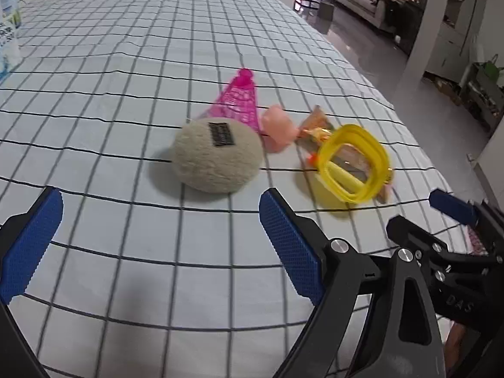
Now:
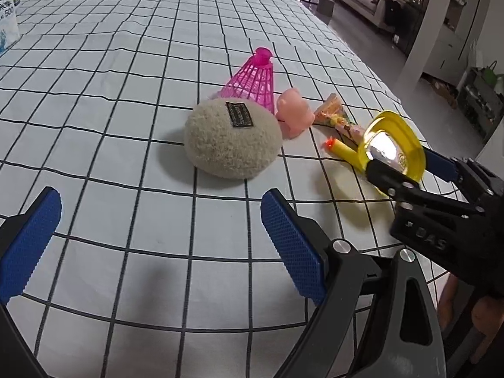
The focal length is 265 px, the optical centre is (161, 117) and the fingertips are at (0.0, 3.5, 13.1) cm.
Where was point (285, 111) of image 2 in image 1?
[269, 127]
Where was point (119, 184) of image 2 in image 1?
[113, 199]
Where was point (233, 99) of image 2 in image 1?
[217, 119]
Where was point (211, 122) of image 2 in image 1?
[194, 142]
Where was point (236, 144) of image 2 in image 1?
[217, 161]
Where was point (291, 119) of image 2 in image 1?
[275, 134]
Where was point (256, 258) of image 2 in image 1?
[237, 265]
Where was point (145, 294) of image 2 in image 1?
[135, 296]
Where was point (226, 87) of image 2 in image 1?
[214, 105]
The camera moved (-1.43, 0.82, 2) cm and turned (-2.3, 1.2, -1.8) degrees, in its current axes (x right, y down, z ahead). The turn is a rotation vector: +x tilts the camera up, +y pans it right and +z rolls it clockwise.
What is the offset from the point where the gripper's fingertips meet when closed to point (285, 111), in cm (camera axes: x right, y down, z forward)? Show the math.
Same point in image 1: (269, 127)
Lens distortion: too large to triangulate
Depth by eye ≈ 21.6 cm
Right of the camera ≈ 10.9 cm
Down from the camera ≈ -0.5 cm
Offset = (right, down, depth) - fingertips = (10.9, -0.5, 21.6) - (0.0, 3.5, 13.1) = (10.9, -4.0, 8.5) cm
If I closed now, would that point be between the fingertips? no
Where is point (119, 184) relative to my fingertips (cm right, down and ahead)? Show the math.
Same point in image 1: (113, 199)
Lens distortion: small
Corrected for the turn = (113, 199) rotated by (2.3, -1.2, 1.8) degrees = (105, 186)
Parallax in x = 105 - 119 = -14 px
Pixels from centre = 105 - 161 = -56 px
Depth = (focal length * move right - pixels from centre * move ahead) / parallax = (265 * (-1.43) - (-56) * 2) / (-14) = (-378.95 - (-112)) / (-14) = -266.95 / (-14) = 19.1 cm
Right of the camera ≈ -3.2 cm
Down from the camera ≈ 5.0 cm
Offset = (right, down, depth) - fingertips = (-3.2, 5.0, 19.1) - (0.0, 3.5, 13.1) = (-3.2, 1.5, 6.0) cm
If I closed now, would that point be between the fingertips? no
